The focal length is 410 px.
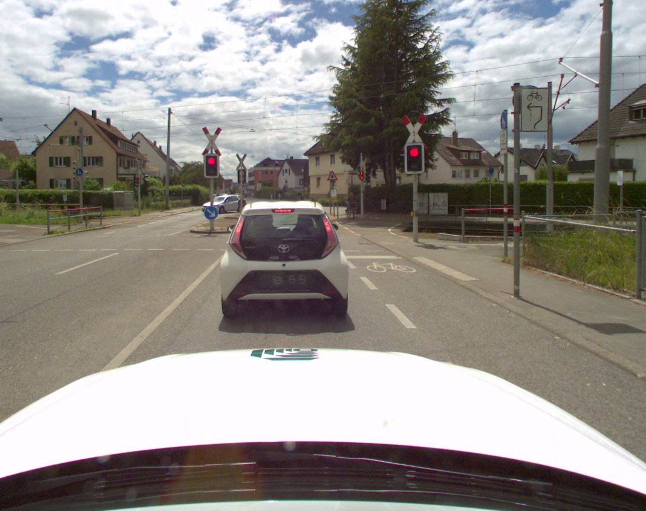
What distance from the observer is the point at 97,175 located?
50127mm

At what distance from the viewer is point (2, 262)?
9397 millimetres

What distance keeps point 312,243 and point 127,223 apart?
20.4 m

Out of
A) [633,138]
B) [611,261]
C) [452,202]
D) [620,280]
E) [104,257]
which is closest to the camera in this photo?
[620,280]

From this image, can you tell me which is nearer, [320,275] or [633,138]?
[320,275]

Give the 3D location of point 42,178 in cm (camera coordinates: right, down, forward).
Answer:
(-3657, -964, 4901)

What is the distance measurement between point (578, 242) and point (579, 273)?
74 centimetres

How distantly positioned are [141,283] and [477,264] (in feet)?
22.3

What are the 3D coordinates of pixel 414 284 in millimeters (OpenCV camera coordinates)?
(1490, 447, 7283)

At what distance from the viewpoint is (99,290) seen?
6.59 metres

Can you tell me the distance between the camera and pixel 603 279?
7.11 metres

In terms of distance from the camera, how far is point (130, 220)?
24.2 metres

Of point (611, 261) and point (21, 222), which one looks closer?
point (611, 261)

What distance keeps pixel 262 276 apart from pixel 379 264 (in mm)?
4812

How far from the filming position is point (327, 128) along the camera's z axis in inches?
1078

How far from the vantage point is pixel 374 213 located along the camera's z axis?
28.6 meters

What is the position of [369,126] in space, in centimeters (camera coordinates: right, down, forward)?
(270, -763, 2417)

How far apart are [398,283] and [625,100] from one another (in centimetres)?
4150

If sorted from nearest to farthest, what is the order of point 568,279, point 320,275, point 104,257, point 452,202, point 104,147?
point 320,275 → point 568,279 → point 104,257 → point 452,202 → point 104,147

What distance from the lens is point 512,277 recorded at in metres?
7.80

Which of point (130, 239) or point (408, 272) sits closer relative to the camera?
point (408, 272)

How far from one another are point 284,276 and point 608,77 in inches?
438

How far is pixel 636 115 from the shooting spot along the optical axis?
35111mm
